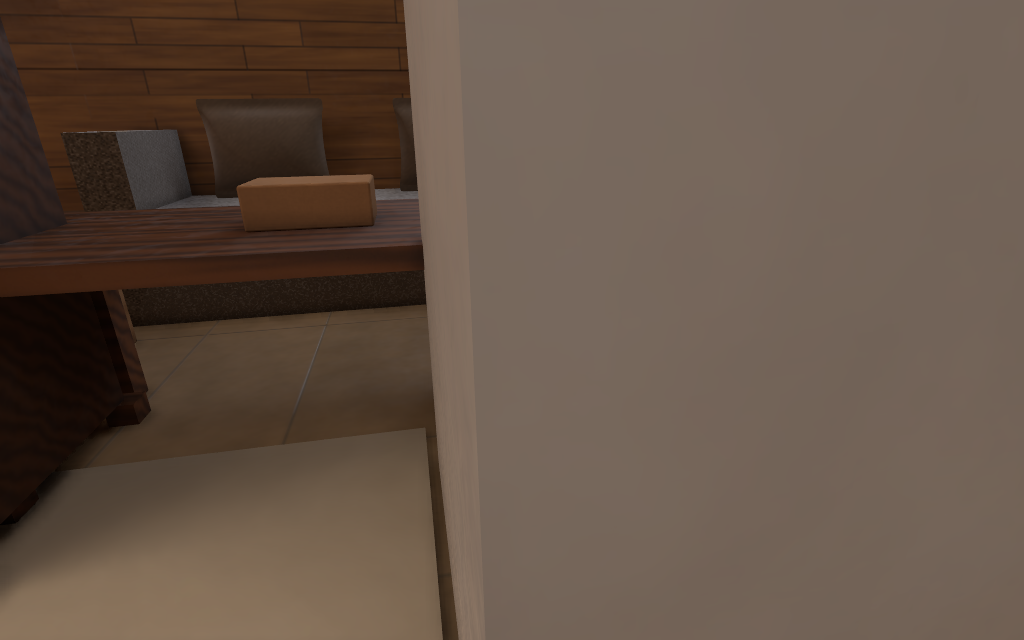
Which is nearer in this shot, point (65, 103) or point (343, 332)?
point (343, 332)

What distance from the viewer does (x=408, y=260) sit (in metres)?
0.800

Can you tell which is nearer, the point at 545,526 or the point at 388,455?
the point at 545,526

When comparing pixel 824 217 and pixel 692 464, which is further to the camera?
pixel 692 464

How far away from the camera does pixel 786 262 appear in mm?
196

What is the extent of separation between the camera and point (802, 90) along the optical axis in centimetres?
17.3

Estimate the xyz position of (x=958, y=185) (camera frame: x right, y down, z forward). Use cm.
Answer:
(17.2, -5.2, 19.9)

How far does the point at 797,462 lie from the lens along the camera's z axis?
9.24 inches

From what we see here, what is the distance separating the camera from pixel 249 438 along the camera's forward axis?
1084 millimetres

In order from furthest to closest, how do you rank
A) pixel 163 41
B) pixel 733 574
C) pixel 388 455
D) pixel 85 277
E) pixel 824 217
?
pixel 163 41 → pixel 388 455 → pixel 85 277 → pixel 733 574 → pixel 824 217

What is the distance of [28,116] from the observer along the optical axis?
92.3cm

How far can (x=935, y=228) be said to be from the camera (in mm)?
204

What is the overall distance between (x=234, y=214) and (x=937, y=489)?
118.6cm

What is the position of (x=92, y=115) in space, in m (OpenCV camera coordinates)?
(-1.497, -0.730, 1.839)

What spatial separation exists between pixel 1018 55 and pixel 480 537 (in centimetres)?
27.1

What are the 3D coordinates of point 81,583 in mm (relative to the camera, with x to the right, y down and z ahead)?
(-611, 374, 731)

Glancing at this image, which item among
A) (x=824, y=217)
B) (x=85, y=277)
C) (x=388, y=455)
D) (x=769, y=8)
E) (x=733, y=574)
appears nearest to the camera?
(x=769, y=8)

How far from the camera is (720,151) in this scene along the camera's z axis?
0.175m

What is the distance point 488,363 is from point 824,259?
0.444 feet

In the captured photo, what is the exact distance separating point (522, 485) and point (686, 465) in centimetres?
7.2

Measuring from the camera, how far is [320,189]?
0.896 m

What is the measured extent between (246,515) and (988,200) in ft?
3.208

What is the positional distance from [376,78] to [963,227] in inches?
82.67
